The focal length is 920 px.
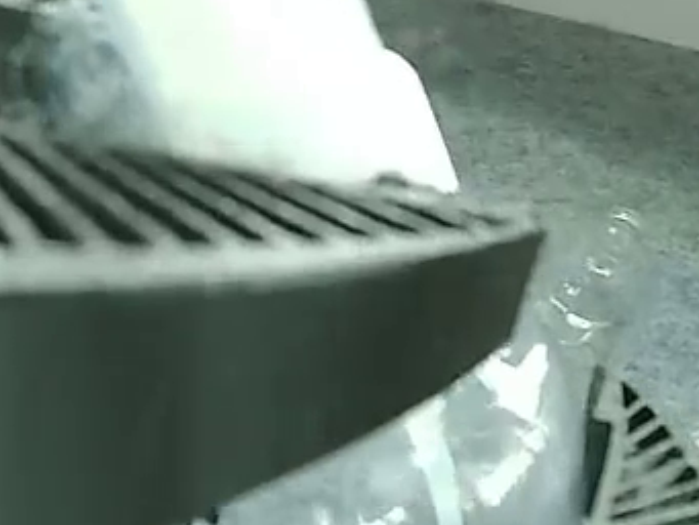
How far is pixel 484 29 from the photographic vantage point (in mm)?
466

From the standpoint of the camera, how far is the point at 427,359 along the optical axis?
66 millimetres

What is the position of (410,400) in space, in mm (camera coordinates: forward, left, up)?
(65, -4, -10)

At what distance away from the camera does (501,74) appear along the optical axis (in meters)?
0.429

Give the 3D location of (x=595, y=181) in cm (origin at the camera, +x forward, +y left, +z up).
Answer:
(35.9, -9.5, 3.1)

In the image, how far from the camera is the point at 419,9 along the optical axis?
0.488 meters

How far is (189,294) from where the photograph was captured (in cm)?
5.2

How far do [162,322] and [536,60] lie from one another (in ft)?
1.353

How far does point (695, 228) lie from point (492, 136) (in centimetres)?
9.1

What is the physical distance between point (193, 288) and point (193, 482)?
0.011 meters

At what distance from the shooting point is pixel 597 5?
0.460 m

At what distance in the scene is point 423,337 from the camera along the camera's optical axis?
0.065m

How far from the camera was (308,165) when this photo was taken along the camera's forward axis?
0.246ft

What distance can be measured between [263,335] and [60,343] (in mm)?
12

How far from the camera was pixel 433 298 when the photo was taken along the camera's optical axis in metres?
0.066

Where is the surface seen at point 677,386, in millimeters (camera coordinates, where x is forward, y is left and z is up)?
(277, -96, -36)

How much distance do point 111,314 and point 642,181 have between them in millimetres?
336
